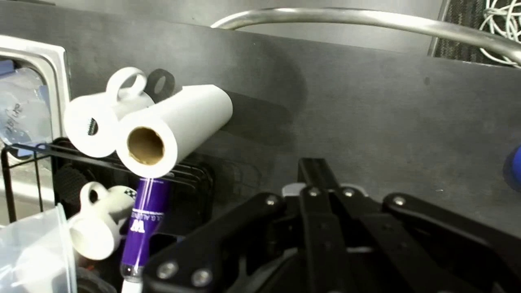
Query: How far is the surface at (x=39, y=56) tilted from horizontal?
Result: about 2°
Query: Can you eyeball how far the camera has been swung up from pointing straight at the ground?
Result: about 18°
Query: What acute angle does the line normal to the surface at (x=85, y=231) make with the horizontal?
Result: about 84°
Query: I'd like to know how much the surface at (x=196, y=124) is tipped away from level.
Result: about 90°
